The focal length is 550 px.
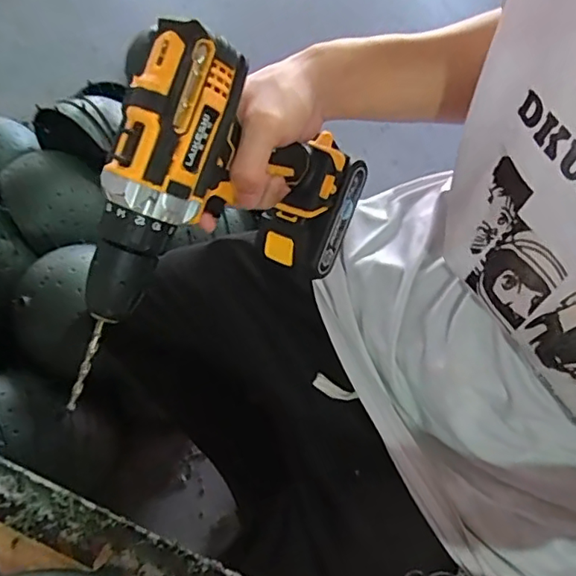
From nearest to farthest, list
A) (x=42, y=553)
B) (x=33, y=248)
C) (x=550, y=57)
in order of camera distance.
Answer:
(x=550, y=57) → (x=42, y=553) → (x=33, y=248)

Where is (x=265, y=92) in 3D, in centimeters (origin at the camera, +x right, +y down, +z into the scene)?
(-1.5, -13.0, 36.7)

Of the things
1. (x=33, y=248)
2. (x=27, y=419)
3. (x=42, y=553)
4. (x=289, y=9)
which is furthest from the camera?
(x=289, y=9)

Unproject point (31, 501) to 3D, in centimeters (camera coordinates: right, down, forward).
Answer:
(-16.2, 13.5, 34.9)

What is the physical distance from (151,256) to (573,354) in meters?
0.254

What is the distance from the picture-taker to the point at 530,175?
331 mm

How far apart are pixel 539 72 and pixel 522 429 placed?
247 mm

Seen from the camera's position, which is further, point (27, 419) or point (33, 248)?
point (33, 248)

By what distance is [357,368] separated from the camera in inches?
19.94

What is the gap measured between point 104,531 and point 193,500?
746 millimetres

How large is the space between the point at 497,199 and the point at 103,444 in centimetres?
74.3

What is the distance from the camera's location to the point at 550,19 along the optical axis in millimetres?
290

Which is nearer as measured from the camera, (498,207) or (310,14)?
(498,207)

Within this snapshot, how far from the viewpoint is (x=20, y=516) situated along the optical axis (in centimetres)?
34.5

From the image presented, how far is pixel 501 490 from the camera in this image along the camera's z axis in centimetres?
42.8

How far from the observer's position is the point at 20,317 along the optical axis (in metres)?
0.806

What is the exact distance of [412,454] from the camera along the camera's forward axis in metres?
0.467

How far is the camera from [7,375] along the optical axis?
814 mm

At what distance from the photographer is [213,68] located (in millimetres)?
320

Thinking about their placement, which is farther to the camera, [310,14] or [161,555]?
[310,14]

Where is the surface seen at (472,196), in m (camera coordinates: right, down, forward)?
(0.126, -0.063, 0.377)

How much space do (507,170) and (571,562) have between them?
317 millimetres

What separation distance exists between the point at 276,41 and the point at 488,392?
185.4 centimetres
